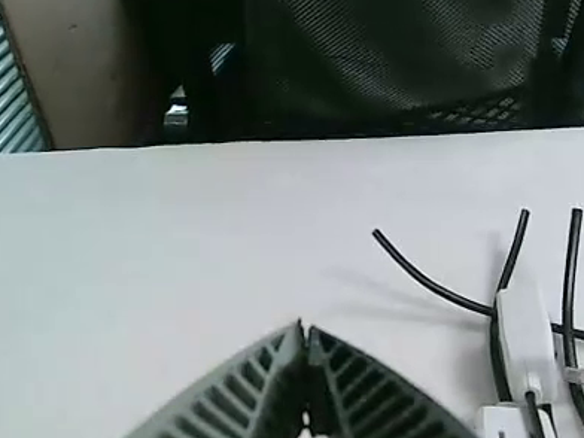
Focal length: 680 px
Q1. I need to know if the spot at pixel (431,288) is closer than 61 centimetres to the camera. Format: JSON
A1. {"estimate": true}

Q2. The spot at pixel (21,371) — depth in cm? Roughly is fine. Format: JSON
A2. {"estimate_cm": 28}

Q3. Please tell me the depth of the spot at pixel (194,231) as seen from the camera. (Unit: cm) Roughly is fine. Format: JSON
A3. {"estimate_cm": 33}

Q4. For this image, determine the depth of the spot at pixel (39,175). (Unit: cm) Roughly is fine. Format: JSON
A4. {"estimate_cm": 38}

